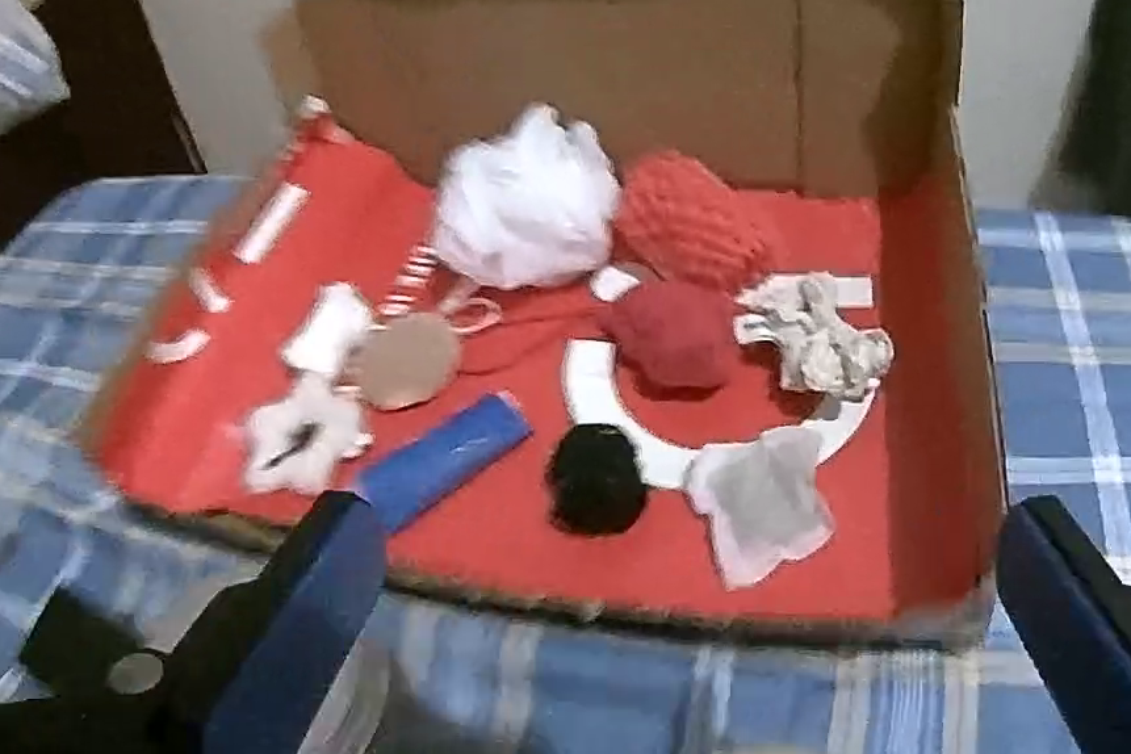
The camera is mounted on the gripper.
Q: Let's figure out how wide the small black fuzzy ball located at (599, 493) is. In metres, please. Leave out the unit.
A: 0.03
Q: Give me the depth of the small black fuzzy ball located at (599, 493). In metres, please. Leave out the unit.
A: 0.28
